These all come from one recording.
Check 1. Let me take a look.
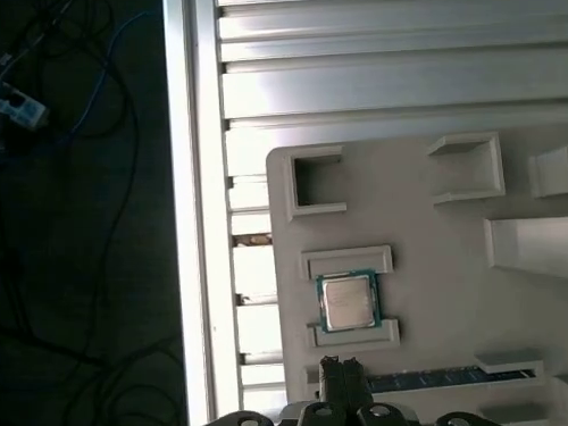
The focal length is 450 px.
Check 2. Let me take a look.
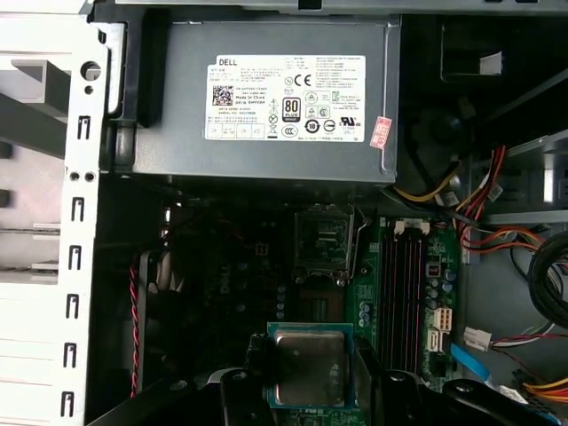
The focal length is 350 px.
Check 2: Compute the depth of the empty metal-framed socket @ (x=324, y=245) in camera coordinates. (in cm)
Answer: About 30.8 cm.
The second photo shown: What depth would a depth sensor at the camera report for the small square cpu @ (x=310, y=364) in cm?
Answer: Roughly 15.1 cm from the viewpoint.
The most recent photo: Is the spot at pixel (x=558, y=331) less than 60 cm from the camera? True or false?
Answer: true
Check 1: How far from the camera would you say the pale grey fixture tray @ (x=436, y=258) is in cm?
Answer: It's about 29.4 cm away.
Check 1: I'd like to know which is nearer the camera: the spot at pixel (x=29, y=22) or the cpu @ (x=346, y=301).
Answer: The cpu @ (x=346, y=301) is nearer the lens.
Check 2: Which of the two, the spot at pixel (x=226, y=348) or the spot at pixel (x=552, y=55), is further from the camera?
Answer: Probably the spot at pixel (x=226, y=348).
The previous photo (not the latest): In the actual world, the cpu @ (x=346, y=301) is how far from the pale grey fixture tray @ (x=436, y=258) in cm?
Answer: 6.8 cm or so.
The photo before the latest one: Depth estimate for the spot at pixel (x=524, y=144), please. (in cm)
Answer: Estimated at 29.5 cm.
